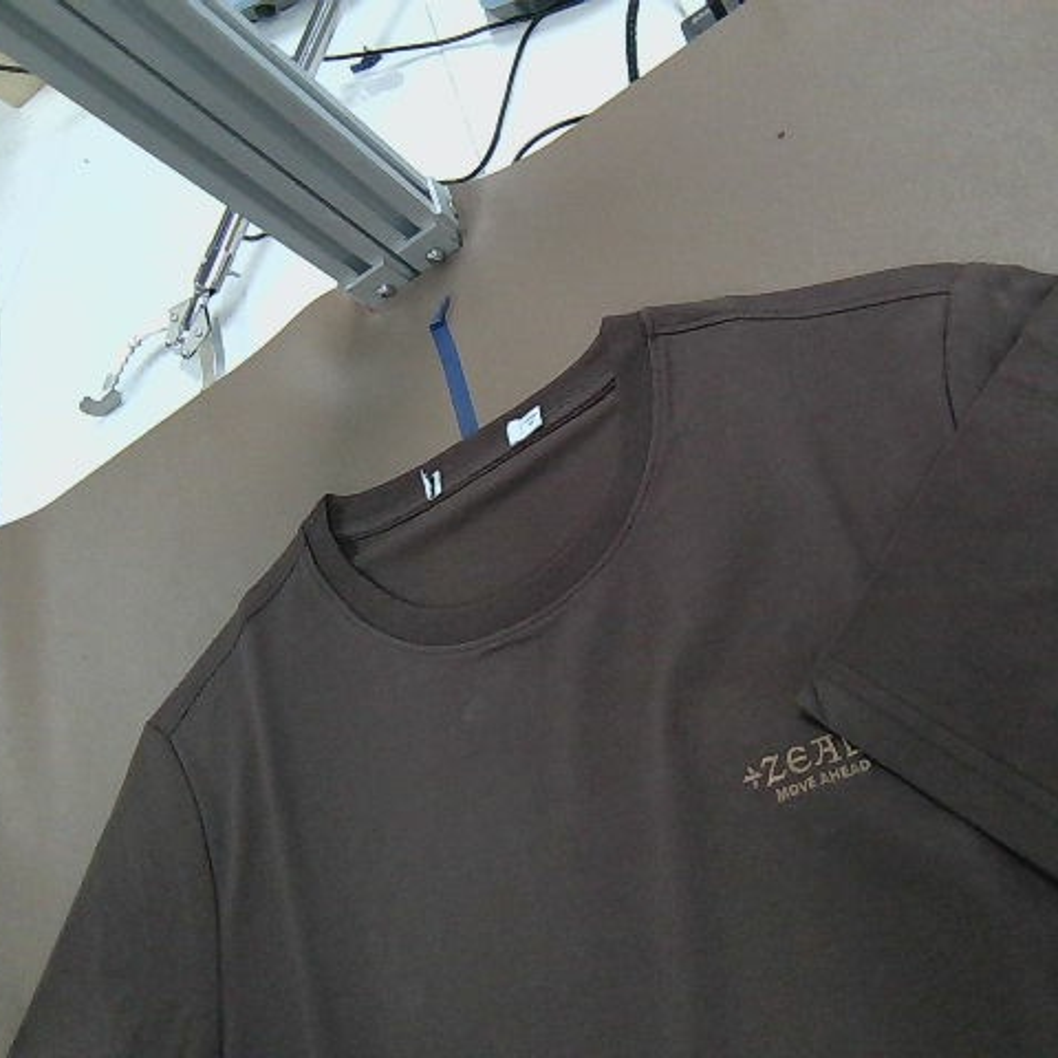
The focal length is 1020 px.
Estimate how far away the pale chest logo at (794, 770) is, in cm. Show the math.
Physical size ≈ 4.1 cm
Edge pixels: (750, 787), (856, 748)
Size in pixels = √((856 - 750)² + (787 - 748)²) = 113 px
Distance from the camera = focal length × physical size / size in pixels = 1020 × 4.1 / 113 = 37.0 cm
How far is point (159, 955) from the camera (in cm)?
48.8
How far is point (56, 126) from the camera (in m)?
1.009
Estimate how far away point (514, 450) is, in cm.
46.8
